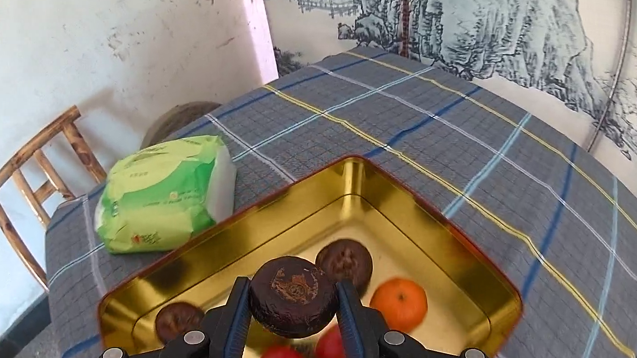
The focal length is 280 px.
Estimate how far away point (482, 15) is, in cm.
34.6
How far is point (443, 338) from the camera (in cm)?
15.9
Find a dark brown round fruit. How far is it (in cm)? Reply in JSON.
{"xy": [295, 300], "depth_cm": 10.7}
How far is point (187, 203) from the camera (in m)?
0.207
